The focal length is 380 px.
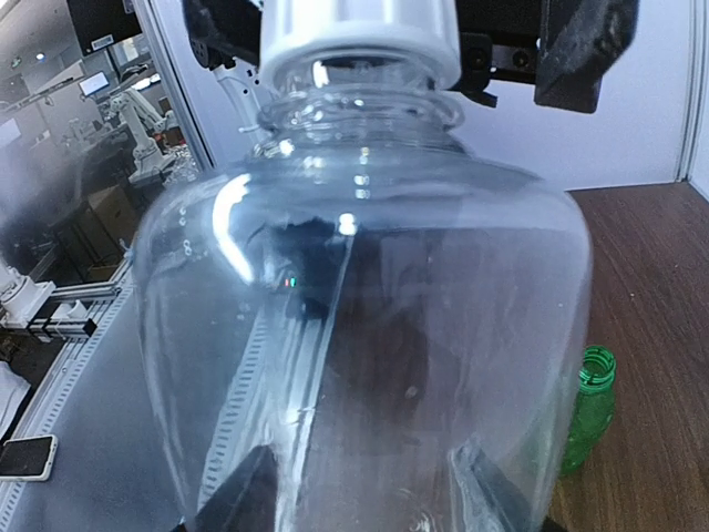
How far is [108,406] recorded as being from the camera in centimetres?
46.0

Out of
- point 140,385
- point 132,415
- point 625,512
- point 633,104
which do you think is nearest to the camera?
point 625,512

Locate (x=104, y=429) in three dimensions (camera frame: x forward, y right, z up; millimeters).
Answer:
(426, -375, -243)

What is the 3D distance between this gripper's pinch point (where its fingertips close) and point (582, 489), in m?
0.304

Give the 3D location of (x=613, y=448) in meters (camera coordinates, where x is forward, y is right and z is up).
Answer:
(0.278, 0.247, -0.180)

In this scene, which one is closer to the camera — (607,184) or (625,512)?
(625,512)

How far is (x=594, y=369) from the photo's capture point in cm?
20.6

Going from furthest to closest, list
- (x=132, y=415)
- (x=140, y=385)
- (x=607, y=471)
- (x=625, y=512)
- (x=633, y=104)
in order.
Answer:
(x=633, y=104)
(x=140, y=385)
(x=132, y=415)
(x=607, y=471)
(x=625, y=512)

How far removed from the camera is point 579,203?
58.2 cm

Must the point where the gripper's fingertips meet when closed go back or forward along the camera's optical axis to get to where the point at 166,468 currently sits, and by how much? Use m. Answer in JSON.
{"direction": "forward", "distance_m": 0.276}

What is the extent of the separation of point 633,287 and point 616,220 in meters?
0.163

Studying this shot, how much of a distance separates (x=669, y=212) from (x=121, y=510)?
37.14 inches

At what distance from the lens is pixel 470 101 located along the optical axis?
585mm

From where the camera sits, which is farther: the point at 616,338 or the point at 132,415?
the point at 132,415

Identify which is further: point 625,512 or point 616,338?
point 616,338

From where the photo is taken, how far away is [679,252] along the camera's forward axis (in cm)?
43.2

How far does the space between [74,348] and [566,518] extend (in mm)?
828

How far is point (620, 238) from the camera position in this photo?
19.26 inches

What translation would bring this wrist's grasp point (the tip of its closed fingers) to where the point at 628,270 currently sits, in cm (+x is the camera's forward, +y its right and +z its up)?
(34.6, 37.8, 4.4)

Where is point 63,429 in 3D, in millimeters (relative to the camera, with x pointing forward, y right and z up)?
(434, -478, -267)

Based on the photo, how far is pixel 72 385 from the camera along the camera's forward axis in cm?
50.9

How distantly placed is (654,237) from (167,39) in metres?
0.917

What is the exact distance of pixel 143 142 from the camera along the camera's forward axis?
1151 mm

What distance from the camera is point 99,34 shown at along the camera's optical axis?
1.834 feet

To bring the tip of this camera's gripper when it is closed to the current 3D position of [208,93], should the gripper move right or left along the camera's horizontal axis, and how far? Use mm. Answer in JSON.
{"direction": "left", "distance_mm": 289}

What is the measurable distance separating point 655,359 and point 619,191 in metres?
0.384

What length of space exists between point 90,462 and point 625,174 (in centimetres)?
106.3
